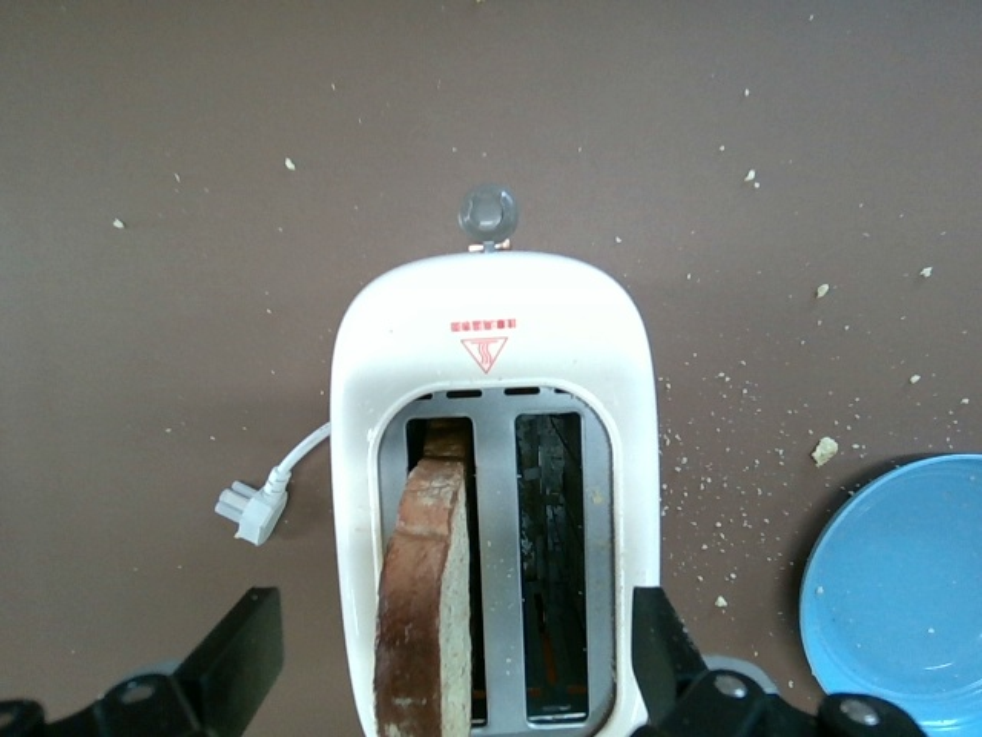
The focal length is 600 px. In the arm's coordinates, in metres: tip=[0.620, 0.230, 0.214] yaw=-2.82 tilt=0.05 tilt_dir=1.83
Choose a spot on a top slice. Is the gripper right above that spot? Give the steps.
Top slice: pixel (425, 599)
Going straight down, the gripper lands at: (464, 555)
Error right in the picture ≈ -0.009 m
Error up in the picture ≈ 0.000 m
Picture right, in the arm's axes = (cos(yaw), sin(yaw)) = (cos(-2.82), sin(-2.82)) = (-0.949, -0.316)
Picture up, in the arm's axes = (-sin(yaw), cos(yaw)) = (0.316, -0.949)
Move = error right · picture right + error up · picture up = -0.009 · (-0.949, -0.316) + 0.000 · (0.316, -0.949) = (0.009, 0.003) m
Target = tip + move = (0.620, 0.230) + (0.009, 0.003) = (0.629, 0.233) m
Distance to move = √(0.009² + 0.003²) = 0.009 m
Lined up (within 0.02 m)? 0.009 < 0.02, so yes
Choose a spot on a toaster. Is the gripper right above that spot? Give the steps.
Toaster: pixel (491, 329)
Going straight down, the gripper lands at: (464, 555)
Error right in the picture ≈ 0.010 m
Error up in the picture ≈ 0.071 m
Picture right, in the arm's axes = (cos(yaw), sin(yaw)) = (cos(-2.82), sin(-2.82)) = (-0.949, -0.316)
Picture up, in the arm's axes = (-sin(yaw), cos(yaw)) = (0.316, -0.949)
Move = error right · picture right + error up · picture up = 0.010 · (-0.949, -0.316) + 0.071 · (0.316, -0.949) = (0.013, -0.071) m
Target = tip + move = (0.620, 0.230) + (0.013, -0.071) = (0.633, 0.159) m
Distance to move = √(0.013² + (-0.071)²) = 0.072 m
Lined up (within 0.02 m)? 0.072 ≥ 0.02, so no
